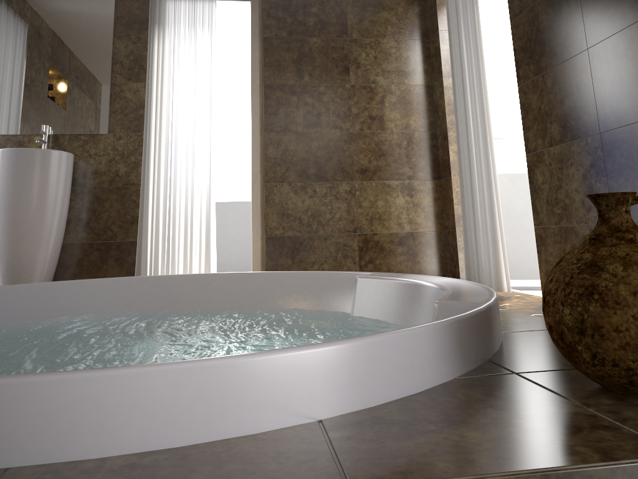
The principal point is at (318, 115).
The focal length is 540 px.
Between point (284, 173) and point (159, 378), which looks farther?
point (284, 173)

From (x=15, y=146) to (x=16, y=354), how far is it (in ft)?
8.36

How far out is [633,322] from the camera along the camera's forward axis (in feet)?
2.20

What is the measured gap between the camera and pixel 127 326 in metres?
1.71

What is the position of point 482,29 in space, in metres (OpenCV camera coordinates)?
(1.18, -0.62, 3.87)

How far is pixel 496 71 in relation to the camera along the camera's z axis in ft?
12.4

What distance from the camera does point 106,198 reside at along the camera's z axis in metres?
3.55

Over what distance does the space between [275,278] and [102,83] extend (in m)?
2.18

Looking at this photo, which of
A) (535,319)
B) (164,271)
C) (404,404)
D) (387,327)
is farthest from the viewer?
(164,271)

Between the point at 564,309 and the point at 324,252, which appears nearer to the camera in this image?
the point at 564,309

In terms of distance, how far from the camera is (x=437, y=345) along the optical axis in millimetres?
817

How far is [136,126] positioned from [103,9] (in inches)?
34.8

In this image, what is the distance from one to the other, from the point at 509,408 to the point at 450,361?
155 mm

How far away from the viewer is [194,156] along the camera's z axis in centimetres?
368

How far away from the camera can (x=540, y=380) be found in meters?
0.81

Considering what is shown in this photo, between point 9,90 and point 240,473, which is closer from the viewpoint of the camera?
point 240,473

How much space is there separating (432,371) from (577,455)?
28 centimetres

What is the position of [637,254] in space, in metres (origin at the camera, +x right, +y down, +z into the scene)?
(0.43, 0.19, 0.72)

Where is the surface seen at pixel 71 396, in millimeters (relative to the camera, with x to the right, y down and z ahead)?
(-265, 302, 578)

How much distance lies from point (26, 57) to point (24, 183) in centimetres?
102

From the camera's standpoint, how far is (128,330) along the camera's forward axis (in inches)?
64.8

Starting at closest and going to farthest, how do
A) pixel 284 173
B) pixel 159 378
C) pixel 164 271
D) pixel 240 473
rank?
pixel 240 473 < pixel 159 378 < pixel 164 271 < pixel 284 173

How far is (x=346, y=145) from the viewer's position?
12.6 ft
